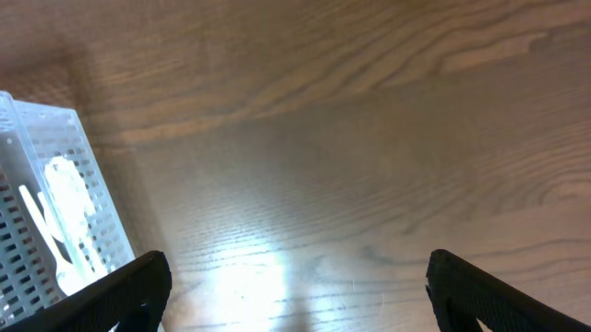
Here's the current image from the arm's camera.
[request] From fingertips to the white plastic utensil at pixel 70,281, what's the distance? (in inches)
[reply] The gap is 15.9 in.
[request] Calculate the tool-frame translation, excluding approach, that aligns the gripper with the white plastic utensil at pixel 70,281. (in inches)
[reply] Shift 10.9 in left and 8.4 in down.
